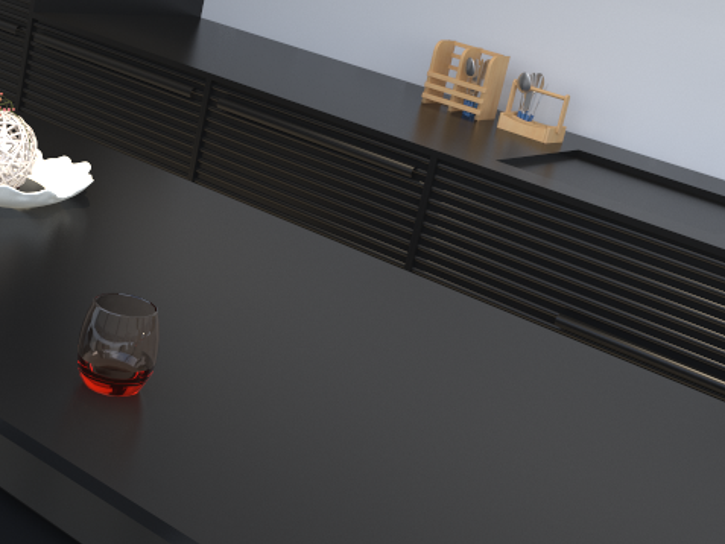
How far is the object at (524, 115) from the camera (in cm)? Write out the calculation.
Edge pixels: (498, 115), (564, 137)
Physical size ≈ 19.5 cm
Apparent size = √((564 - 498)² + (137 - 115)²) = 70 px
Focal length ≈ 1350 px
Depth = focal length × physical size / apparent size = 1350 × 19.5 / 70 = 376.1 cm
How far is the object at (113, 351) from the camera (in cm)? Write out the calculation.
Edge pixels: (117, 293), (117, 395)
Physical size ≈ 12.3 cm
Apparent size = 395 - 293 = 102 px
Depth = focal length × physical size / apparent size = 1350 × 12.3 / 102 = 162.8 cm
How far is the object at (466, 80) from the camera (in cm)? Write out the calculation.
Edge pixels: (428, 69), (501, 90)
Physical size ≈ 22.1 cm
Apparent size = √((501 - 428)² + (90 - 69)²) = 76 px
Depth = focal length × physical size / apparent size = 1350 × 22.1 / 76 = 392.6 cm
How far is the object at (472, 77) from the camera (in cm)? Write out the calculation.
Edge pixels: (471, 56), (471, 117)
Physical size ≈ 17.6 cm
Apparent size = 117 - 56 = 61 px
Depth = focal length × physical size / apparent size = 1350 × 17.6 / 61 = 389.5 cm
